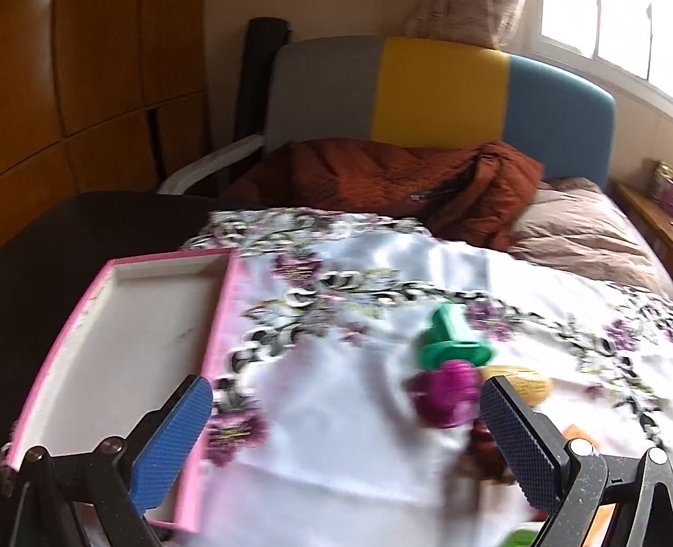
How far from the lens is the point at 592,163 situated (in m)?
0.691

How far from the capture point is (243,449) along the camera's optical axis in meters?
0.206

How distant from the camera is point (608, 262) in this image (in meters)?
0.434

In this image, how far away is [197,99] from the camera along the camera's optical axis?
48.96 inches

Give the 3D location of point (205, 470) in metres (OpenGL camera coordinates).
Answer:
(-0.098, -0.144, -0.190)

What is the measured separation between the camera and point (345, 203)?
627 mm

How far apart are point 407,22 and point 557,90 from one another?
563mm

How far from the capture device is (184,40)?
1020 millimetres

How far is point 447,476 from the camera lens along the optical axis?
0.622 feet

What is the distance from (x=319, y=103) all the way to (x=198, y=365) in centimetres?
90.6

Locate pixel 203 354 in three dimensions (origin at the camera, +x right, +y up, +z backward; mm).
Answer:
(-123, -74, -272)

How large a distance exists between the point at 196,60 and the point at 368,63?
2.900 ft

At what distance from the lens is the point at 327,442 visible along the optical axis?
21.3cm

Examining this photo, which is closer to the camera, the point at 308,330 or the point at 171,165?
the point at 308,330

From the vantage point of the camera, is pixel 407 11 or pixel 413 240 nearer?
pixel 413 240

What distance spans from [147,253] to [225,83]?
4.012ft

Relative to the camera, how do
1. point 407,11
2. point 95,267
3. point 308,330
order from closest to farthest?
point 308,330 < point 95,267 < point 407,11
